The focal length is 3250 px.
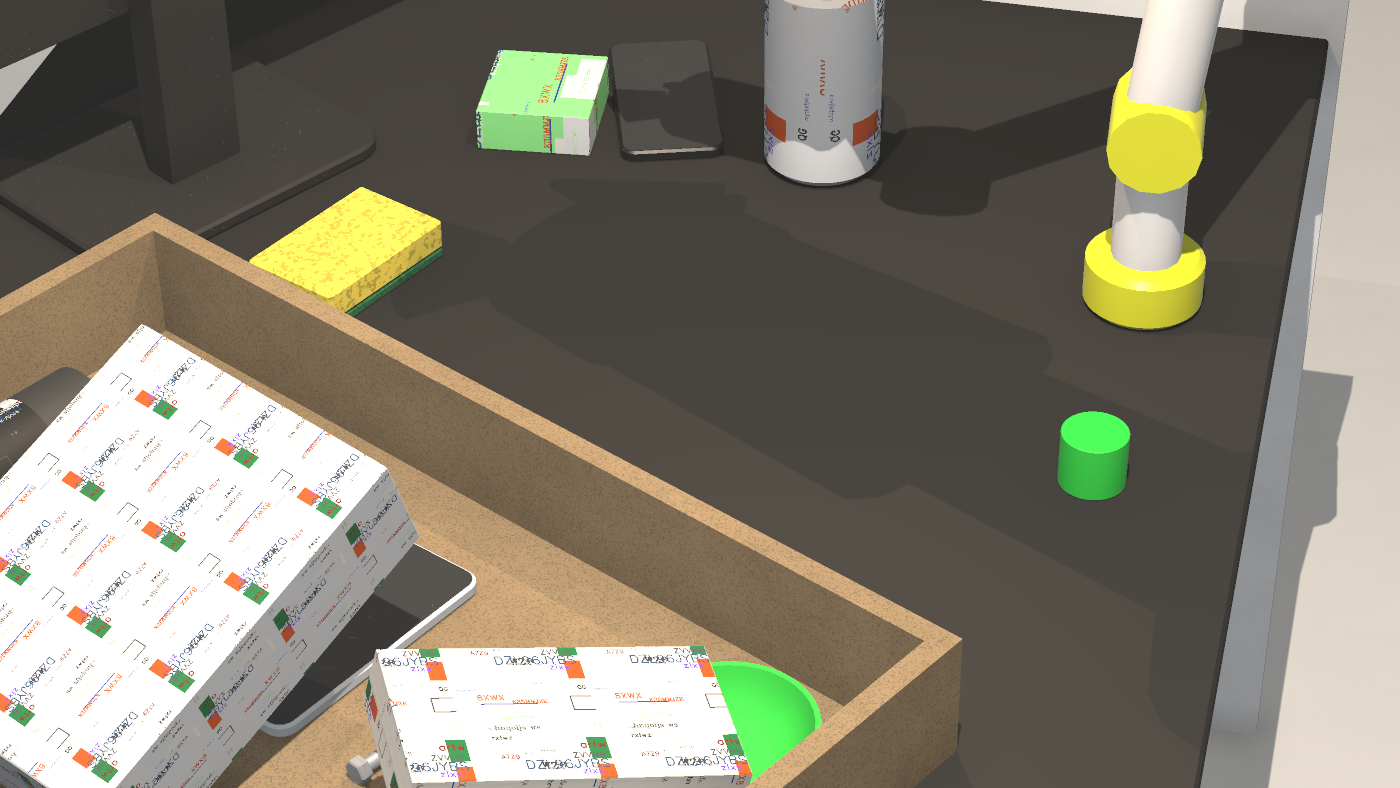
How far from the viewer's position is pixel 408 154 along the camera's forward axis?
212.3 centimetres

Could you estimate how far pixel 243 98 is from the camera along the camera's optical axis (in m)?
2.162

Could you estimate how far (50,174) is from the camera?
2.088 metres

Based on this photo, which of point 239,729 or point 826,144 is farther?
point 826,144

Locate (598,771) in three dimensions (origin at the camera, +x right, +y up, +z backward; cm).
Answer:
(-4.8, -17.8, -152.8)

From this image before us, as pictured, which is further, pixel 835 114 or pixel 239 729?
pixel 835 114

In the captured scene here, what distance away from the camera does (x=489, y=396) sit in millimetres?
1782

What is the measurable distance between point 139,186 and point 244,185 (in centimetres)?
6.7

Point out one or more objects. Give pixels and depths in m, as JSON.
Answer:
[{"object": "box", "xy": [543, 102], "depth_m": 2.118}, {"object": "sponge", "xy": [355, 250], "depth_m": 1.986}]

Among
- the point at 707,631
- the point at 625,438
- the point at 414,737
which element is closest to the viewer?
the point at 414,737

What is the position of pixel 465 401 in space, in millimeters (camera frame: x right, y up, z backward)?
(-129, -4, -1784)

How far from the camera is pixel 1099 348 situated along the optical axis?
76.48 inches

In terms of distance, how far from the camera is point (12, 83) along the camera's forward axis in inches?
105.98

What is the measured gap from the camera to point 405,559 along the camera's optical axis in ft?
5.805

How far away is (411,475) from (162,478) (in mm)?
238

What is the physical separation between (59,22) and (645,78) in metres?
0.406

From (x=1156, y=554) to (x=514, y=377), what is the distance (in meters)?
0.398

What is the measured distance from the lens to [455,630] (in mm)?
1734
